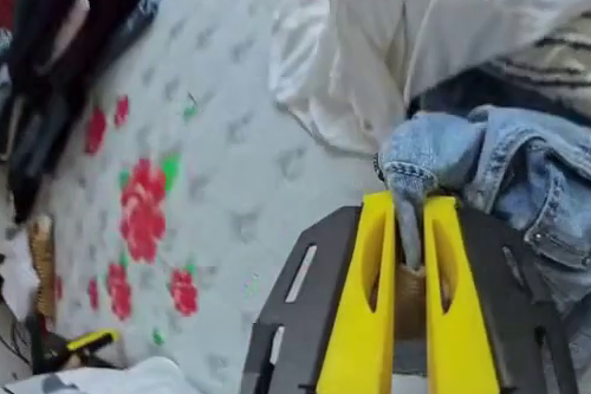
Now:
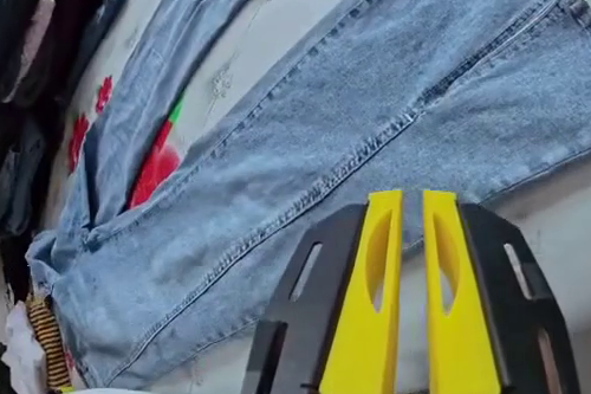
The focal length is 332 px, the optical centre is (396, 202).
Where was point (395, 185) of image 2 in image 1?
hidden
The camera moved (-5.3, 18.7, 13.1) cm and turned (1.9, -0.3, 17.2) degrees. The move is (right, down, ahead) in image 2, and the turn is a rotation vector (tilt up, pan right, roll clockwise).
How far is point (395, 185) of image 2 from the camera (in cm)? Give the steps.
Same point in image 1: hidden, so can't triangulate
Estimated depth: about 22.3 cm
